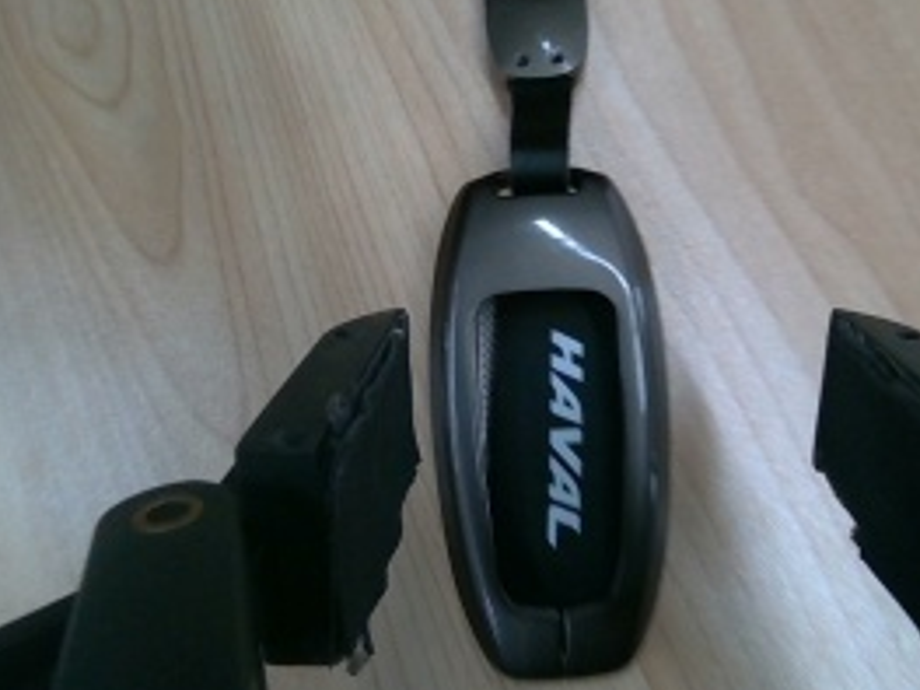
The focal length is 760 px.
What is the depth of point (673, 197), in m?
0.15
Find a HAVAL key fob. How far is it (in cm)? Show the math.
Position in the image: (550, 362)
Opposite edges: (434, 297), (650, 284)
Size in pixels = √((650 - 434)² + (297 - 284)²) = 216 px
Actual size ≈ 3.8 cm
Depth = focal length × actual size / size in pixels = 760 × 3.8 / 216 = 13.4 cm
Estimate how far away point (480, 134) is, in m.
0.16
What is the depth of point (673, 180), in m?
0.15
